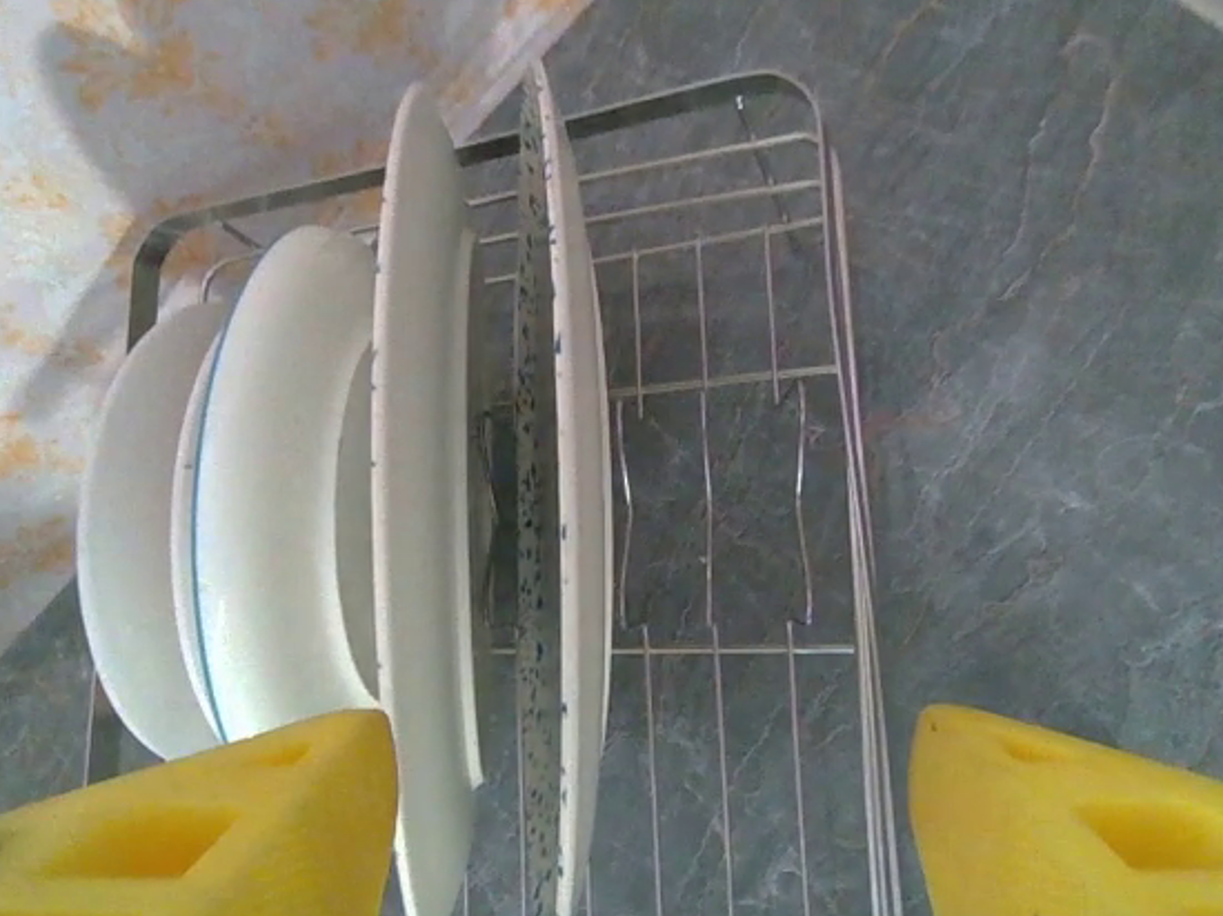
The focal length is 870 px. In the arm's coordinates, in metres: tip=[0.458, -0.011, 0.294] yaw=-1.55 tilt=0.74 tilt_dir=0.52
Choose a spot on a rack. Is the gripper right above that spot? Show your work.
Rack: at (746, 839)
Where the gripper would land: (932, 627)
Offset right in the image ≈ -0.079 m
Offset up in the image ≈ -0.085 m
Image right, in the arm's axes = (cos(yaw), sin(yaw)) = (cos(-1.55), sin(-1.55)) = (0.021, -1.000)
Image up, in the arm's axes = (-sin(yaw), cos(yaw)) = (1.000, 0.021)
Move = offset right × image right + offset up × image up = -0.079 × (0.021, -1.000) + (-0.085) × (1.000, 0.021) = (-0.087, 0.077) m
Target = tip + move = (0.458, -0.011) + (-0.087, 0.077) = (0.371, 0.066) m
Length of the move = √((-0.087)² + 0.077²) = 0.116 m
Lined up (within 0.02 m)? 0.116 ≥ 0.02, so no
